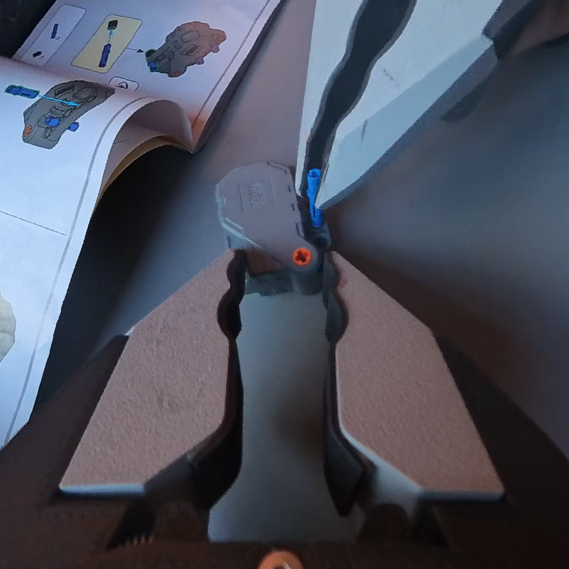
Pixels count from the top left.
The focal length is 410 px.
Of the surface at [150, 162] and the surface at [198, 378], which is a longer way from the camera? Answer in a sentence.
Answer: In this photo, of the surface at [150, 162] and the surface at [198, 378], the more distant one is the surface at [150, 162].
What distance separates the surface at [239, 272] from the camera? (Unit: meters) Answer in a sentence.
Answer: Looking through the camera, the surface at [239, 272] is about 0.127 meters away.
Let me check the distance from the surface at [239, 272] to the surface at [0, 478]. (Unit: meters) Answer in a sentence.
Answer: The estimated distance from the surface at [0, 478] to the surface at [239, 272] is 0.079 meters.
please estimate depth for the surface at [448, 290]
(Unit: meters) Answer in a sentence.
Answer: The surface at [448, 290] appears at a camera distance of 0.155 meters.
